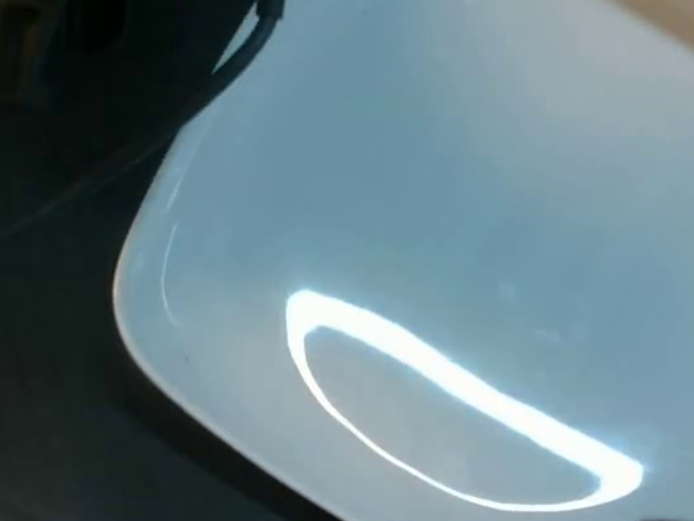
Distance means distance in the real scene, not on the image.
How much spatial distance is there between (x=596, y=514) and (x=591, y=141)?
13.2cm

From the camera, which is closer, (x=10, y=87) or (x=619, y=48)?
(x=10, y=87)

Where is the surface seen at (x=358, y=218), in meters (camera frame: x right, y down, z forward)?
(0.004, -0.015, 0.395)

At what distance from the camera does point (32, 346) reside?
0.37 metres

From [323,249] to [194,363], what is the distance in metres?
0.06

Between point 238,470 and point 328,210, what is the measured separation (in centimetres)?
9.4

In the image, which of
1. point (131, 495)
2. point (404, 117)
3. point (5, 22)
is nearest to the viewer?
point (5, 22)

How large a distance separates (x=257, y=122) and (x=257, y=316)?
0.07m

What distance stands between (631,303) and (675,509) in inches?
2.80

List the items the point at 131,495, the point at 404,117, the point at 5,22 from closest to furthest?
1. the point at 5,22
2. the point at 131,495
3. the point at 404,117

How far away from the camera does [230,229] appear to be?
1.261ft

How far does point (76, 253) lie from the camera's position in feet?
1.23

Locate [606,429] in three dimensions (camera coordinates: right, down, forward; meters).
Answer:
(0.088, 0.058, 0.391)

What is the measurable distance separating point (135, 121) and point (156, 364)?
0.09m

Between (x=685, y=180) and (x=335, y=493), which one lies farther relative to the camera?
(x=685, y=180)

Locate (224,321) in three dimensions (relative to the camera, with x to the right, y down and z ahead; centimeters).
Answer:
(-4.1, 2.0, 37.5)

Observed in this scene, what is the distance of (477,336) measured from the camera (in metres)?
0.39

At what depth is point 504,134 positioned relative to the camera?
1.351ft

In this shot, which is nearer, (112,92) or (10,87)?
(10,87)

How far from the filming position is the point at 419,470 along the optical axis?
37.6 centimetres

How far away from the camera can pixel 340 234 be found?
0.39 m

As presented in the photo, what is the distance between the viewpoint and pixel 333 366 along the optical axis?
0.38 metres

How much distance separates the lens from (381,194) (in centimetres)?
39.8
